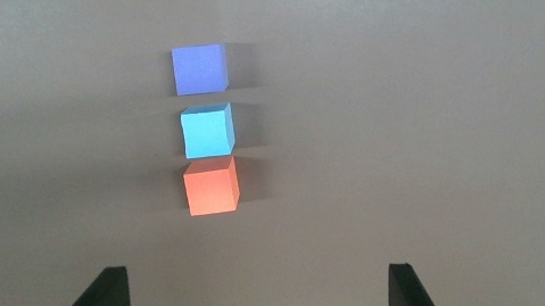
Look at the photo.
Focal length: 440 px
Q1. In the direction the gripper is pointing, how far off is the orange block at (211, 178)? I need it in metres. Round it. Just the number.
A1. 0.42

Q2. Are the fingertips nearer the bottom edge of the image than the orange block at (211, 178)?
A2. yes

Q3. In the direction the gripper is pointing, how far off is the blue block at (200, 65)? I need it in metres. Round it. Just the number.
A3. 0.40

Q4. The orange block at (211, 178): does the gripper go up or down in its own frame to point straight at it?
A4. down

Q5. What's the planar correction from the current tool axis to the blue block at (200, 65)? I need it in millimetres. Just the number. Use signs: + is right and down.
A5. -96, -73

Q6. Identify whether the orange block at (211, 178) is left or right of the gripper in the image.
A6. left

